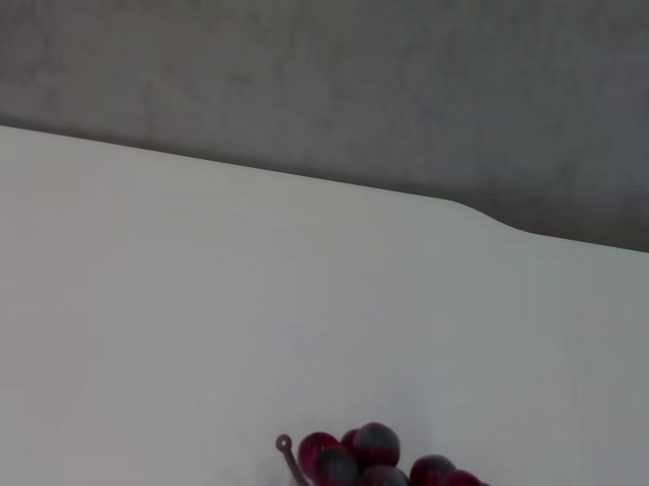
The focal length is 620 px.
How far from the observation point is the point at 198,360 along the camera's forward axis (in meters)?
0.30

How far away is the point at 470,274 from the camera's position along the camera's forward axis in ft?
1.24

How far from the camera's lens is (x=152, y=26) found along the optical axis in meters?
0.40

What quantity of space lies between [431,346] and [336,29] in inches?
7.96

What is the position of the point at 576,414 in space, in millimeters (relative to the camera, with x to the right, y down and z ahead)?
(127, 83, 305)

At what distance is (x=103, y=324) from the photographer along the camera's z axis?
1.039ft

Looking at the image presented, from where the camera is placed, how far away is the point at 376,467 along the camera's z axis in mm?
215

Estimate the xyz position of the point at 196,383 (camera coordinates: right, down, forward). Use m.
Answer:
(-0.058, 0.065, 0.294)

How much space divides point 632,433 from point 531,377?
51 mm

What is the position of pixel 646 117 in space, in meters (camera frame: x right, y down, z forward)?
(0.207, -0.081, 0.394)

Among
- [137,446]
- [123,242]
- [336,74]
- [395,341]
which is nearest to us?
[137,446]

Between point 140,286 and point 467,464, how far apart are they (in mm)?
191

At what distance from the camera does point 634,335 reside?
0.35 metres

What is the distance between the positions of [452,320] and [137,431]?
6.93 inches

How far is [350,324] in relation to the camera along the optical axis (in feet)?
1.10

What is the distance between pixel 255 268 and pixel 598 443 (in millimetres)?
199

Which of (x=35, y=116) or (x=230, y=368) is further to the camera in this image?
(x=35, y=116)

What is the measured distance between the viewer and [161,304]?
1.088 feet

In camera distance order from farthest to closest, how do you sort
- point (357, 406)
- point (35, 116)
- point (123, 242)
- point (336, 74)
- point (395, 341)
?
point (35, 116) > point (336, 74) > point (123, 242) > point (395, 341) > point (357, 406)

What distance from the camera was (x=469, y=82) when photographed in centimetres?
39.5

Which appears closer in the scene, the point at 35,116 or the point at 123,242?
the point at 123,242

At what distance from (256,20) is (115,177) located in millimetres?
139
